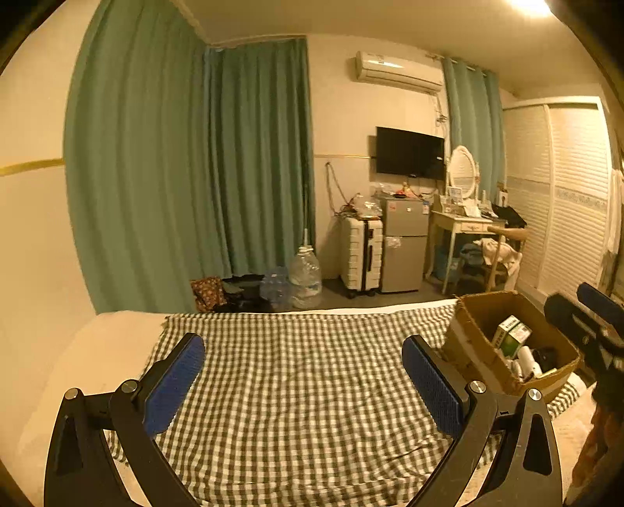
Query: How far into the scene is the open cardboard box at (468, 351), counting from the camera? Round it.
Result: Roughly 36 cm.
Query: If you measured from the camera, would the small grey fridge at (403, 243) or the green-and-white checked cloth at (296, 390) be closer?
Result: The green-and-white checked cloth.
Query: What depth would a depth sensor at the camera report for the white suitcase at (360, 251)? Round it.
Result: Roughly 177 cm.
